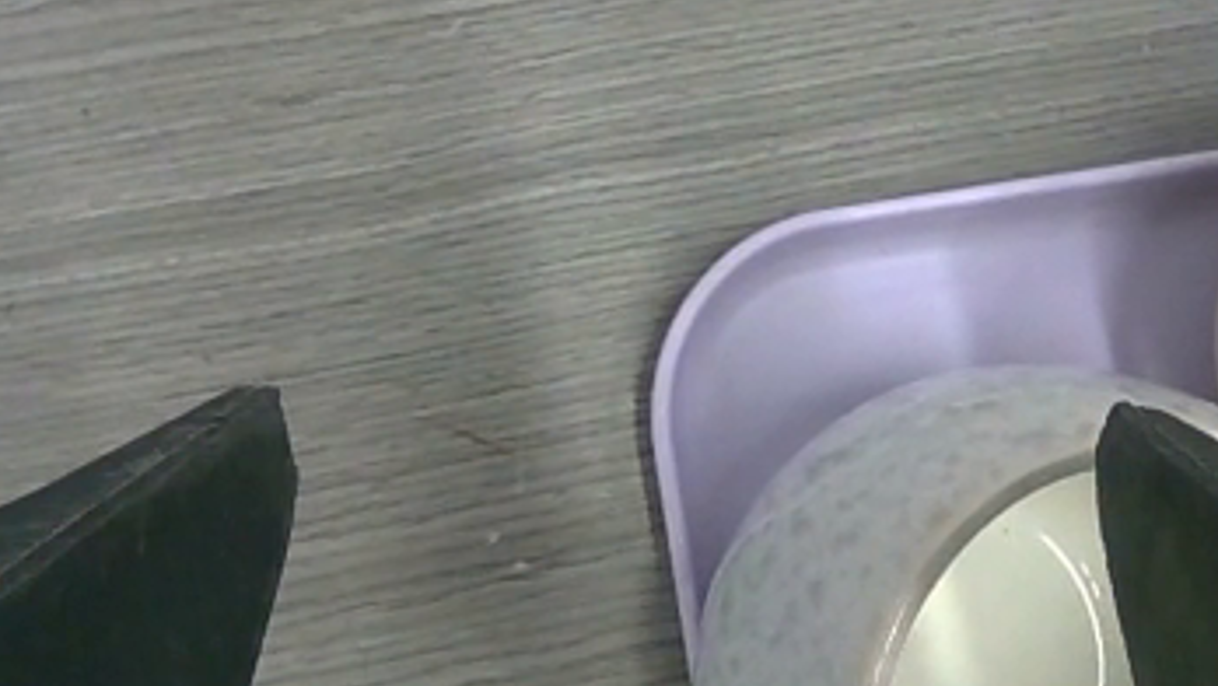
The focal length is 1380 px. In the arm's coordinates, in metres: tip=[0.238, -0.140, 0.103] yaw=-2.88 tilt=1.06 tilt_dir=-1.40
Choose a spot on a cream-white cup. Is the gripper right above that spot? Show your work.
Cream-white cup: at (887, 579)
Where the gripper would land: (615, 452)
Offset right in the image ~ 0.023 m
Offset up in the image ~ -0.017 m
Image right, in the arm's axes = (cos(yaw), sin(yaw)) = (cos(-2.88), sin(-2.88)) = (-0.966, -0.259)
Image up, in the arm's axes = (-sin(yaw), cos(yaw)) = (0.259, -0.966)
Move = offset right * image right + offset up * image up = 0.023 * (-0.966, -0.259) + (-0.017) * (0.259, -0.966) = (-0.027, 0.010) m
Target = tip + move = (0.238, -0.140) + (-0.027, 0.010) = (0.211, -0.130) m
Distance to move = sqrt((-0.027)**2 + 0.010**2) = 0.029 m
Lined up (within 0.02 m)? 0.029 >= 0.02, so no
